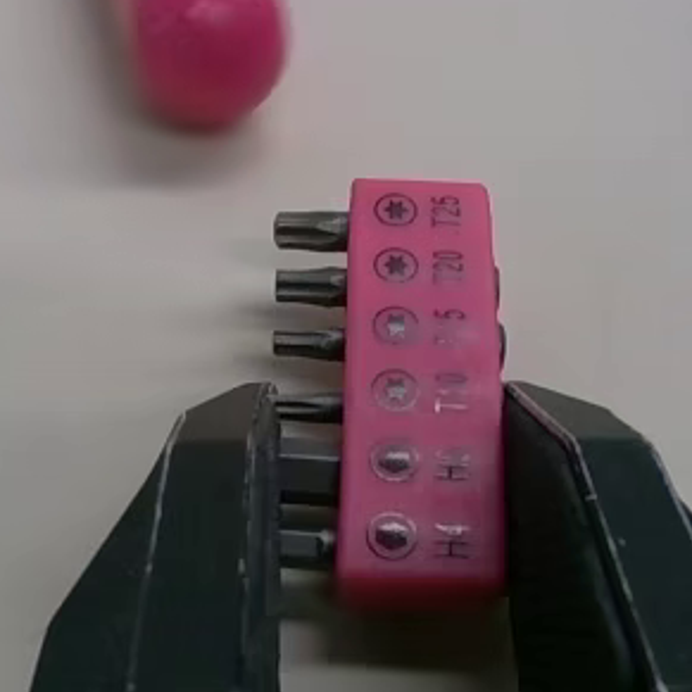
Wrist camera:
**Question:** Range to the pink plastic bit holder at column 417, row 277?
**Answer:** Approx. 98 millimetres.

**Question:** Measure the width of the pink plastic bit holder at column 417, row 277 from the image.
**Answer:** Approx. 16 millimetres.

